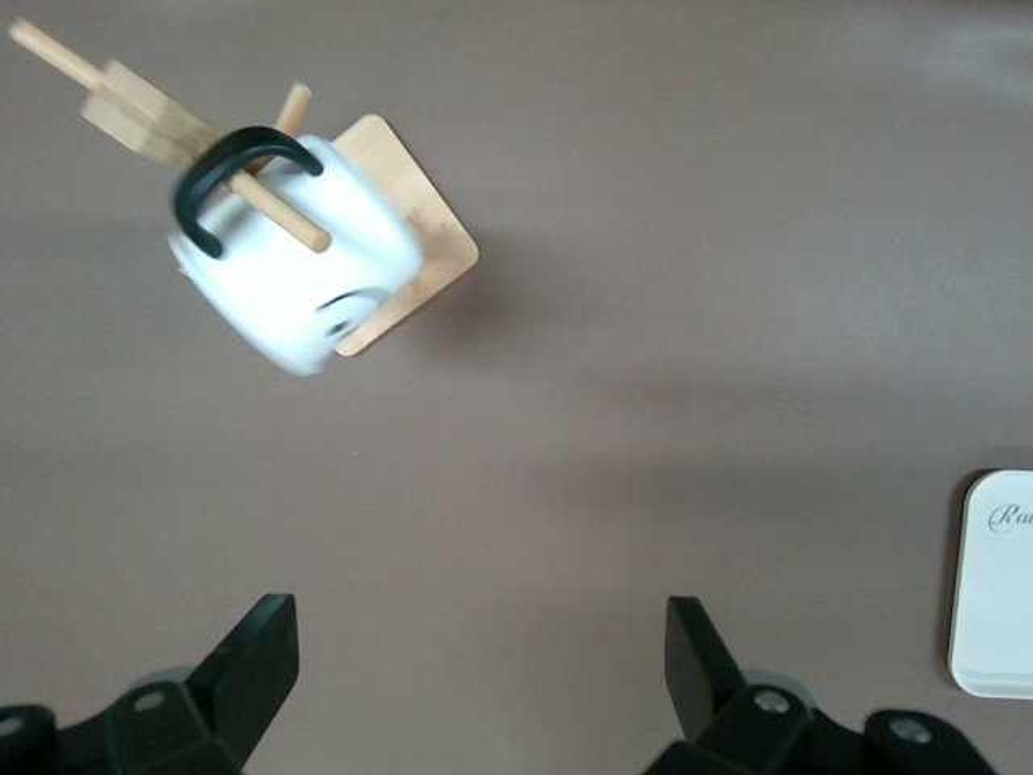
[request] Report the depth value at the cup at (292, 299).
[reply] 283 mm.
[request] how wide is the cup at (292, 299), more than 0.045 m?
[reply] Yes.
